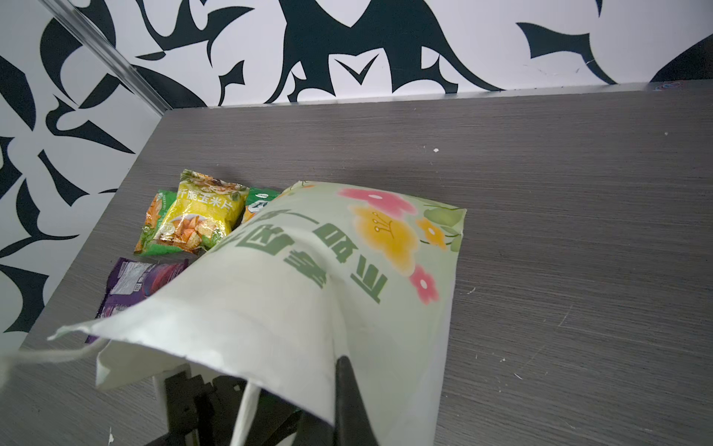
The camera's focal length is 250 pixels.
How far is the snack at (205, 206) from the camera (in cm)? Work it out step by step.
Physical size ≈ 12.3 cm
Opposite edges: (186, 250), (217, 180)
Apparent size = √((217 - 186)² + (250 - 180)²) = 77 px
Distance = focal length · physical size / apparent size = 250 · 12.3 / 77 = 39.9 cm
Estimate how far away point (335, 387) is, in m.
0.075
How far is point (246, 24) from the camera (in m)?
0.465
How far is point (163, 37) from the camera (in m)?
0.534
